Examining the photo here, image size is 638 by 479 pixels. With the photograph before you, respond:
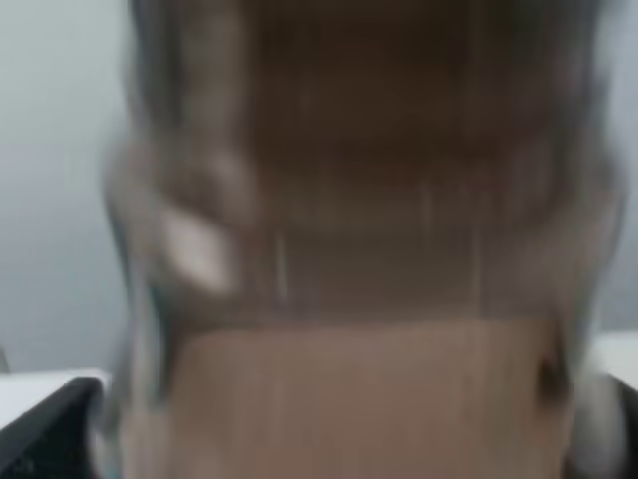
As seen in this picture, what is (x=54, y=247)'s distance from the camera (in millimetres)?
394

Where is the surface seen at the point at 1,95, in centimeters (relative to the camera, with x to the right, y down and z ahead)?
(-18.4, -8.4, 35.3)

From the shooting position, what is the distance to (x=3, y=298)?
403mm

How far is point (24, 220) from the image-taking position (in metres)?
0.39

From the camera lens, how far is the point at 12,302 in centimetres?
40.4

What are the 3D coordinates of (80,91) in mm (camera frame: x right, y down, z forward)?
(-140, -87, 357)

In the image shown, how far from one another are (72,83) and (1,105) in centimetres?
4.3

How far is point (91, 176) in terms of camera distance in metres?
0.38

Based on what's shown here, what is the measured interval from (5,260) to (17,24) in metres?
0.15

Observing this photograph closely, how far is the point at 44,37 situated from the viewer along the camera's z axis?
1.127 feet

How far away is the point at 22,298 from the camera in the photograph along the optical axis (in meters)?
0.40

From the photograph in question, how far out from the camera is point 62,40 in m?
0.34

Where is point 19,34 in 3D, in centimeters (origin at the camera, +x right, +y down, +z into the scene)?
(-16.8, -11.5, 34.1)

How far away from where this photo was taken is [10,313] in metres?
0.41

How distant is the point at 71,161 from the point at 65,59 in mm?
60
